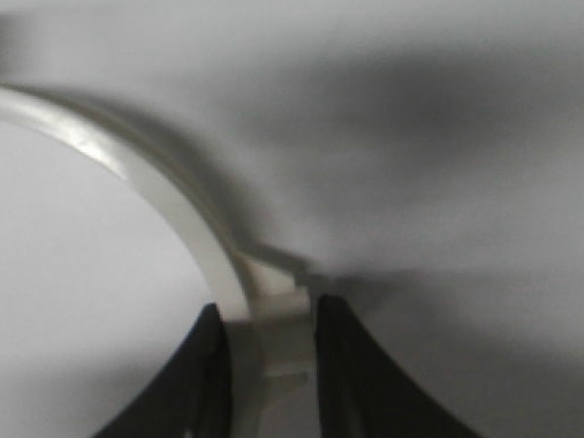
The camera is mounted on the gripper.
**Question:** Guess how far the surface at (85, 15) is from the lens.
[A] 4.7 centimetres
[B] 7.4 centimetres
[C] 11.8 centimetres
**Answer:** [C] 11.8 centimetres

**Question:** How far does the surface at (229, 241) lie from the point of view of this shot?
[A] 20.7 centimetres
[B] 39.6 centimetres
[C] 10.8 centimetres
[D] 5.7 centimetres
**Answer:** [C] 10.8 centimetres

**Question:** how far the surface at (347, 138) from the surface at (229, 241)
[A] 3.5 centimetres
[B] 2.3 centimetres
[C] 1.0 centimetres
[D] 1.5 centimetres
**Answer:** [A] 3.5 centimetres

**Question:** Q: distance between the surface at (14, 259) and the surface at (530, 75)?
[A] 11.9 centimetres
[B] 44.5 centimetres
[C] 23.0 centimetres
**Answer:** [A] 11.9 centimetres

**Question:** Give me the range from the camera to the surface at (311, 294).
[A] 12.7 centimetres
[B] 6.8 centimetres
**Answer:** [A] 12.7 centimetres

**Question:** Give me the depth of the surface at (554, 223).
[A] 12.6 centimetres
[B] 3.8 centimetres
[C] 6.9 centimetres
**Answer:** [A] 12.6 centimetres

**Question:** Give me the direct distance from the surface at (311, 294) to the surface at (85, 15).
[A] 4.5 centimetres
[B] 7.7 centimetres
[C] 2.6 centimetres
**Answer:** [B] 7.7 centimetres

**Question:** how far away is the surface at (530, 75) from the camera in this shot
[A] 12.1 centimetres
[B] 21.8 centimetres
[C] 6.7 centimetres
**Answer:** [A] 12.1 centimetres

